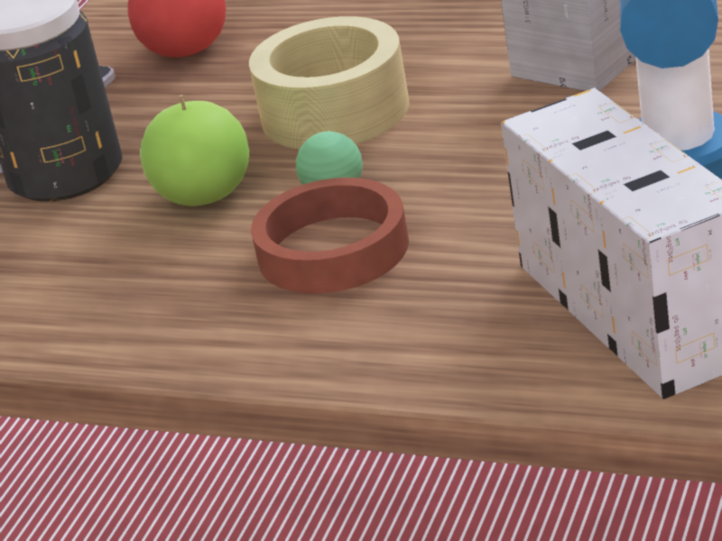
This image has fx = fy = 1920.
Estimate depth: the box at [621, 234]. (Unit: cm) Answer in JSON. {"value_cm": 98.0}
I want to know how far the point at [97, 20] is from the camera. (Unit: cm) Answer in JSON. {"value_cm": 153.3}
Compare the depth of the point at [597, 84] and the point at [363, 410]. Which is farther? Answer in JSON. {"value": "point at [597, 84]"}
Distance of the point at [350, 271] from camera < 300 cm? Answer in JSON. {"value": true}
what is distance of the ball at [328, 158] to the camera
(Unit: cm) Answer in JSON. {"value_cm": 120.9}
